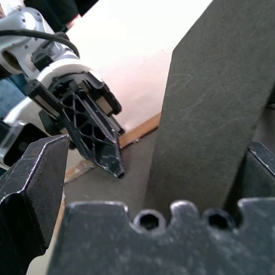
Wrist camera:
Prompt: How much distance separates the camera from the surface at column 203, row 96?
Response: 9.6 centimeters

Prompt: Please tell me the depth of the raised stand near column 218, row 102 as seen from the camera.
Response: 8.7 centimeters

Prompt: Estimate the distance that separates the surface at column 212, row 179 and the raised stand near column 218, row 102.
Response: 2.9 centimeters

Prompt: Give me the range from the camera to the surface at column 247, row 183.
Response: 7.8 centimeters

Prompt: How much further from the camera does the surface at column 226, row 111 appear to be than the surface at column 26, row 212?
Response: 2.4 centimeters

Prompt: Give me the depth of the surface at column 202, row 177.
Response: 9.0 centimeters

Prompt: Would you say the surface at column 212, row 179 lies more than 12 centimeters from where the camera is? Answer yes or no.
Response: No

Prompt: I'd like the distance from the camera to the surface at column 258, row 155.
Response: 7.6 centimeters

